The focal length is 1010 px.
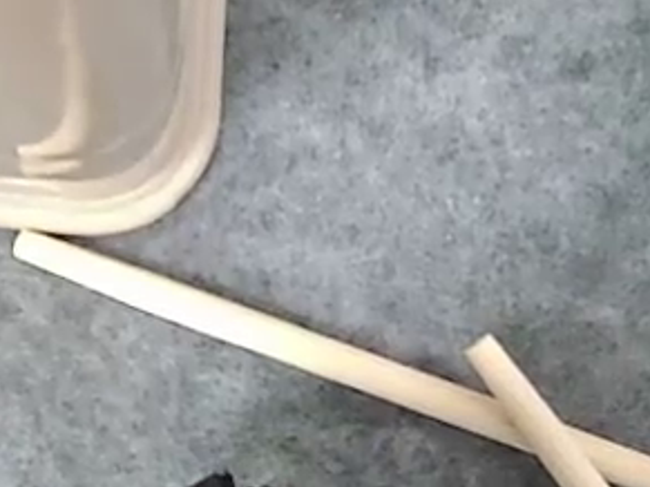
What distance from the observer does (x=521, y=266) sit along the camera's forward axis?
15.3 cm

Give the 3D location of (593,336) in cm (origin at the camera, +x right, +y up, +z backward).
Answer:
(4.0, -1.4, -15.2)

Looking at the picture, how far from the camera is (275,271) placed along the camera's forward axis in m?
0.15

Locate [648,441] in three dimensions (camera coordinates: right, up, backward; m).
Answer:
(0.048, -0.029, -0.150)

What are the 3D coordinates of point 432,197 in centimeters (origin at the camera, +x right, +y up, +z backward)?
(1.6, 0.7, -15.4)

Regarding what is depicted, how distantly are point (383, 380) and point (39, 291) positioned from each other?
5.2 centimetres

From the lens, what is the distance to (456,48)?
6.21 inches

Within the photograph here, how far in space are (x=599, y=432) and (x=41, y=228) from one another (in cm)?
8.7

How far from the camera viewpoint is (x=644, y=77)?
0.521 ft

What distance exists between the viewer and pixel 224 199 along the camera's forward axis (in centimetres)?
15.2

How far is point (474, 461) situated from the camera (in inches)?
5.81

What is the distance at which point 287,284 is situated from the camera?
15.0 cm

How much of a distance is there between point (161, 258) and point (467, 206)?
46 mm

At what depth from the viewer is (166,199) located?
5.89 inches

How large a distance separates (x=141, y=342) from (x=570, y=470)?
6.4 cm

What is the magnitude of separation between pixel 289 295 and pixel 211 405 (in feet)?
0.07

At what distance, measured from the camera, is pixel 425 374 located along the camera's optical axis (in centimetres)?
14.7

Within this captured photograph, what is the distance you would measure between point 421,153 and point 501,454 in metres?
0.05
